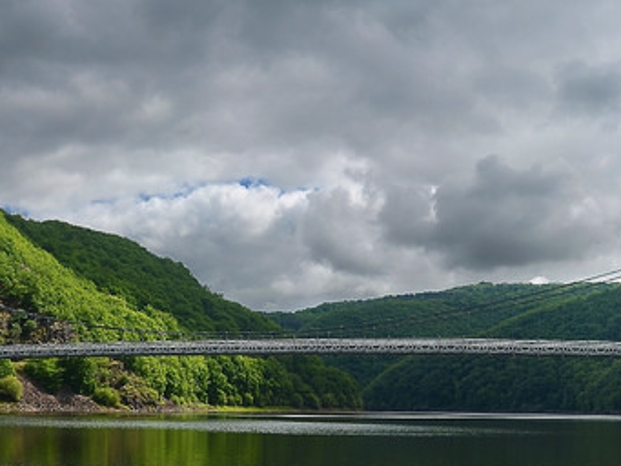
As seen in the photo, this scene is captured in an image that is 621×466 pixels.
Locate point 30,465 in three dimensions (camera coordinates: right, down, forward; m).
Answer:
(-10.86, 9.00, 43.96)

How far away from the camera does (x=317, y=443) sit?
2760 inches

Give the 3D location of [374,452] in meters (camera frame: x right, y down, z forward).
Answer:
(3.19, 11.41, 61.24)

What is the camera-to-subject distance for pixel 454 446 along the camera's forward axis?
69531 millimetres

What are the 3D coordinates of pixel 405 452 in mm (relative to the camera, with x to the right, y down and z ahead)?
(4818, 11494, 61884)

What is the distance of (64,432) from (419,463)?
1246 inches

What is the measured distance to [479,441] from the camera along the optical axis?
7850 centimetres

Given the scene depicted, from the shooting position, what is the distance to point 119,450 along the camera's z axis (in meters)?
56.1

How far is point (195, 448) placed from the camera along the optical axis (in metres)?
59.9

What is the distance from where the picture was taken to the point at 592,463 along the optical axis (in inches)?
2178

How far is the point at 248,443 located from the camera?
6852cm

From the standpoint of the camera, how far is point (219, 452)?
188ft

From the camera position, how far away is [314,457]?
2166 inches
